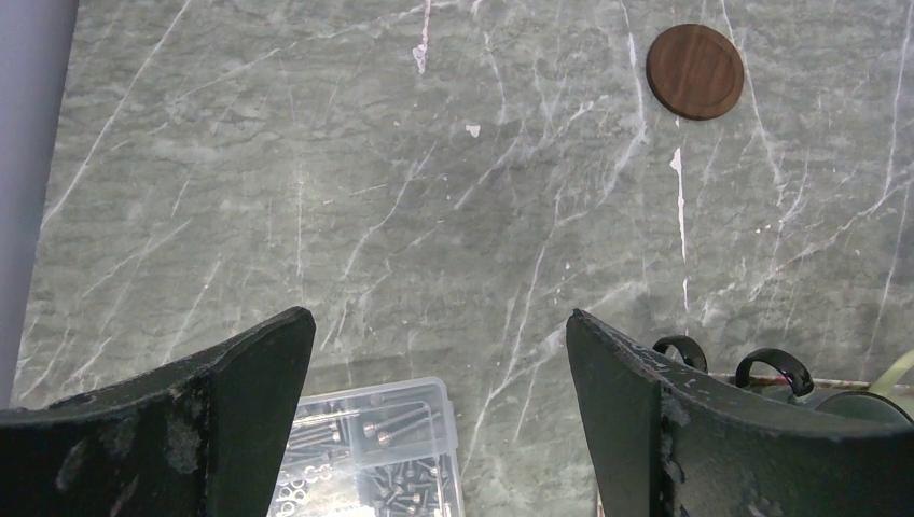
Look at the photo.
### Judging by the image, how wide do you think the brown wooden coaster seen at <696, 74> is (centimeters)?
I'd put it at 8.9 centimeters.

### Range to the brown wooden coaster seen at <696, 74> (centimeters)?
Close to 40.8 centimeters.

